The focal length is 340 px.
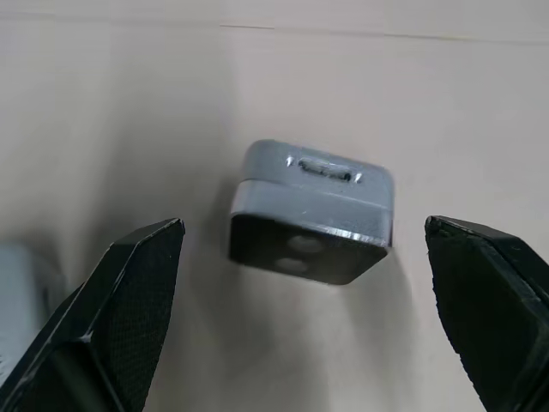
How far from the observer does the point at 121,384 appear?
0.062 m

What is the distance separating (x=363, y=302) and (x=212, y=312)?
0.053 m

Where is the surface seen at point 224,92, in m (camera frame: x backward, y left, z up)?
(-0.162, 0.022, 0.054)

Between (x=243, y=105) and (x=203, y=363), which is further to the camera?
(x=243, y=105)

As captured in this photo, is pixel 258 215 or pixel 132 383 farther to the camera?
pixel 258 215

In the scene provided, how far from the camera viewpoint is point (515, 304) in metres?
0.060

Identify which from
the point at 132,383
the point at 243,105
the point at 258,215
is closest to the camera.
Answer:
the point at 132,383

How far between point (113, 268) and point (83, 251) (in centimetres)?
5.8

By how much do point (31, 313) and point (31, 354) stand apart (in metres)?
0.036

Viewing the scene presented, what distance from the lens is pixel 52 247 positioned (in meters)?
0.112

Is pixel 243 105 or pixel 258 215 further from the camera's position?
pixel 243 105

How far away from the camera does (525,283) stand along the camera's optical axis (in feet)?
0.202

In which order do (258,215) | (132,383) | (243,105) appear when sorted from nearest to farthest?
(132,383) → (258,215) → (243,105)

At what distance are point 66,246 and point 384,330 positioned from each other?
0.367ft

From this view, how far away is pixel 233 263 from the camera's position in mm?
120

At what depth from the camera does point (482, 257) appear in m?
0.070

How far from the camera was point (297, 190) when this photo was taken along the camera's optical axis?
0.320 ft

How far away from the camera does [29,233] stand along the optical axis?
11.3 cm

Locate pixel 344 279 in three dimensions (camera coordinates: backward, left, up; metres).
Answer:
(-0.115, -0.025, -0.025)

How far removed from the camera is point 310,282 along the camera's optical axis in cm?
12.2

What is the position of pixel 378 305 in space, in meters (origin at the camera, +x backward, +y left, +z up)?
(-0.121, -0.039, -0.036)

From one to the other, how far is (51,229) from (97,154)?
35 millimetres
